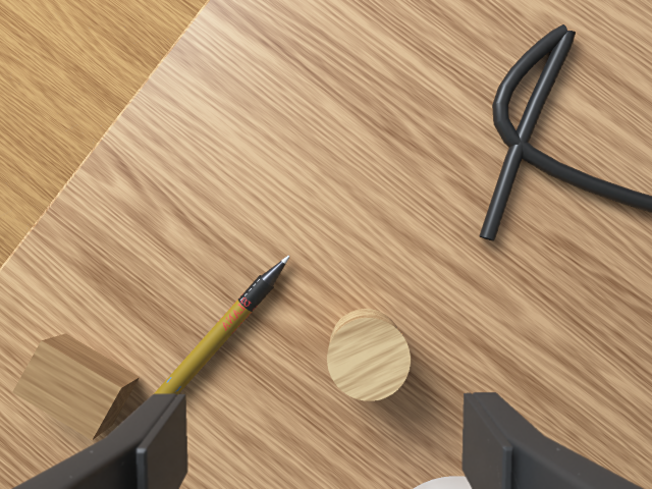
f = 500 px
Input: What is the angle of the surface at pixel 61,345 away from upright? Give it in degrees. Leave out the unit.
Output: 1
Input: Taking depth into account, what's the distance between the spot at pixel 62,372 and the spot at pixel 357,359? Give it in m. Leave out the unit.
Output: 0.123
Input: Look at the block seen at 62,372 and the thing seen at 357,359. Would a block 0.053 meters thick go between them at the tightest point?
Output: yes
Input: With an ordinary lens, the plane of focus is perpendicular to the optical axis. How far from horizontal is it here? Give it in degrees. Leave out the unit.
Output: 3
